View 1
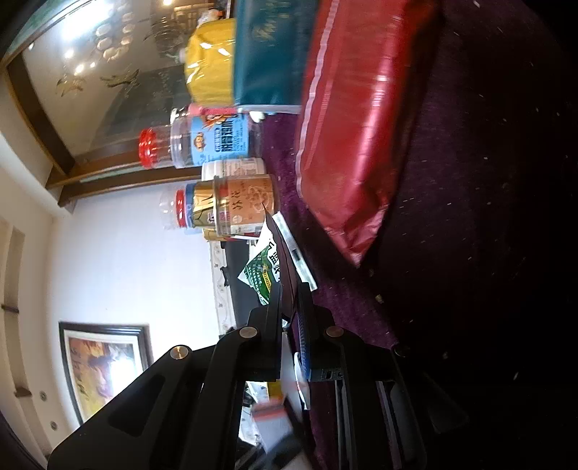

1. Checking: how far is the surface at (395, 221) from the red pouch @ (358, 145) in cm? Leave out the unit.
3.3
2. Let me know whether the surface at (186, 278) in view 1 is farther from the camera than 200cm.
No
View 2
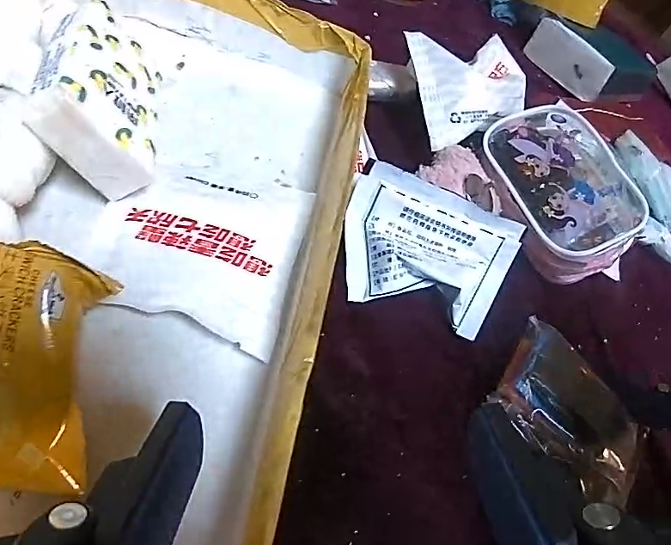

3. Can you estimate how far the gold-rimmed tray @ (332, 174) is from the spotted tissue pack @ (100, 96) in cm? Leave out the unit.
10.0
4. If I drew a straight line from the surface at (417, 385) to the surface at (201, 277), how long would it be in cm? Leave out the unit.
9.7
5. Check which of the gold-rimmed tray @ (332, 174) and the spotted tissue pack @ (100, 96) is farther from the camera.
gold-rimmed tray
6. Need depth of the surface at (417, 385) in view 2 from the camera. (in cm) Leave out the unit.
21.1
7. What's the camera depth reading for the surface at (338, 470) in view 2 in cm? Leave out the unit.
18.0
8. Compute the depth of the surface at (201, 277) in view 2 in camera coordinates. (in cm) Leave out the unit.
18.5
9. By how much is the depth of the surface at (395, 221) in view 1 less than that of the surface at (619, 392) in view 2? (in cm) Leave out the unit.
15.0
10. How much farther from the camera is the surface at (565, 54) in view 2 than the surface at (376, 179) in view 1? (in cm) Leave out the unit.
33.9
